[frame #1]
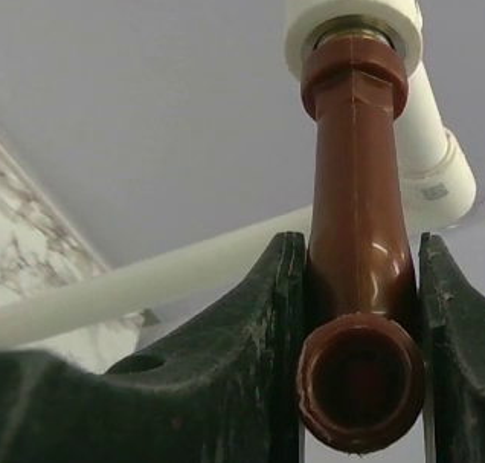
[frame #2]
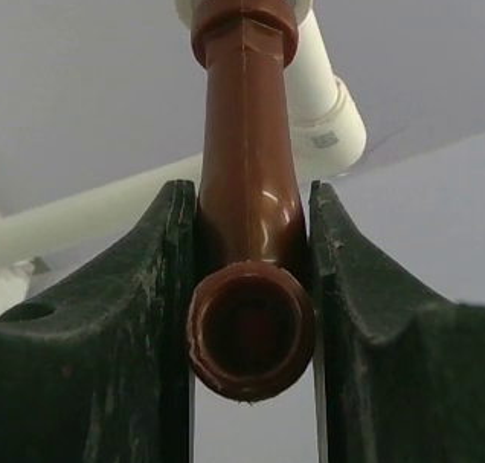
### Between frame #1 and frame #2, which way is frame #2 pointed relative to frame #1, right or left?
right

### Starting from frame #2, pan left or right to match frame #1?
left

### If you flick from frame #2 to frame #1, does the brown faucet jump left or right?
right

